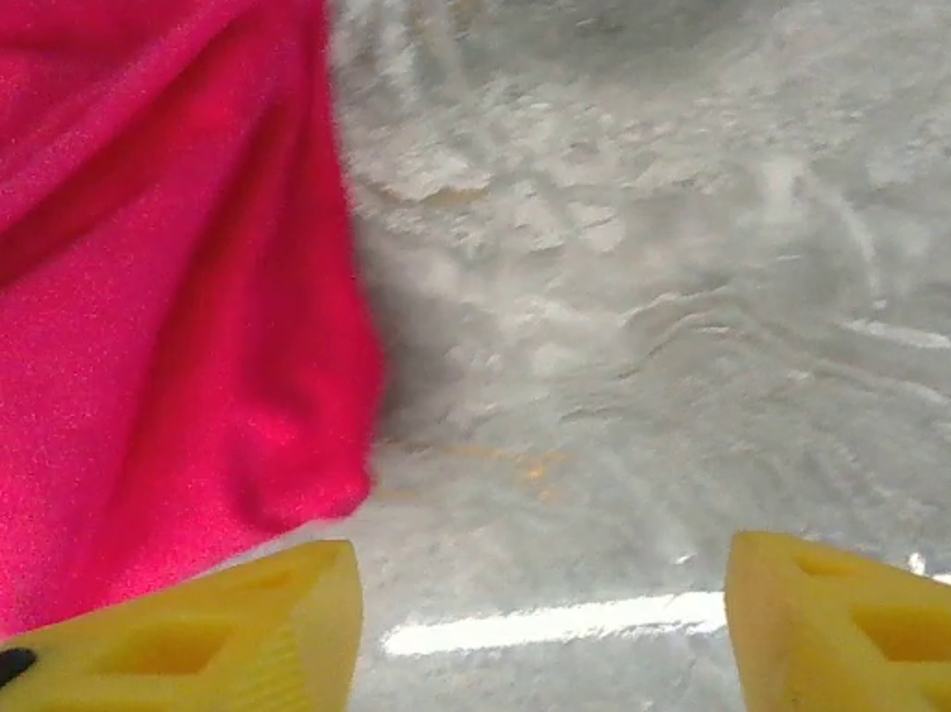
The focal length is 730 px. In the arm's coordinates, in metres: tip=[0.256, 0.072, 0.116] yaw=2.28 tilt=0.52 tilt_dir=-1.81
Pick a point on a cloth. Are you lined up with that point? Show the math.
Cloth: pixel (160, 354)
Spot straight below the gripper: (663, 420)
Offset right in the image ≈ -0.115 m
Offset up in the image ≈ 0.021 m
Image right, in the arm's axes = (cos(yaw), sin(yaw)) = (cos(2.28), sin(2.28)) = (-0.651, 0.759)
Image up, in the arm's axes = (-sin(yaw), cos(yaw)) = (-0.759, -0.651)
Move = offset right × image right + offset up × image up = -0.115 × (-0.651, 0.759) + 0.021 × (-0.759, -0.651) = (0.059, -0.101) m
New position = tip + move = (0.256, 0.072) + (0.059, -0.101) = (0.315, -0.029) m
Distance to move = √(0.059² + (-0.101)²) = 0.117 m
Lined up (within 0.02 m)? 0.117 ≥ 0.02, so no
